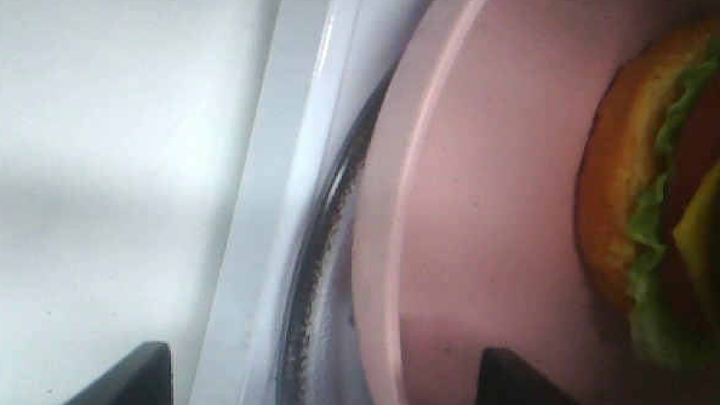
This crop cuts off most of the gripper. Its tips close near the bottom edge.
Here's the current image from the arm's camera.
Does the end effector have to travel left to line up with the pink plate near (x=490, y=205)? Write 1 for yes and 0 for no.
0
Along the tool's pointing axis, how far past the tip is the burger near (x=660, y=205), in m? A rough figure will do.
About 0.06 m.
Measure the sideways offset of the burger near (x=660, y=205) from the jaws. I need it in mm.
Right 90 mm.
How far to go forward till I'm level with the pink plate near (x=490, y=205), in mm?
About 65 mm.
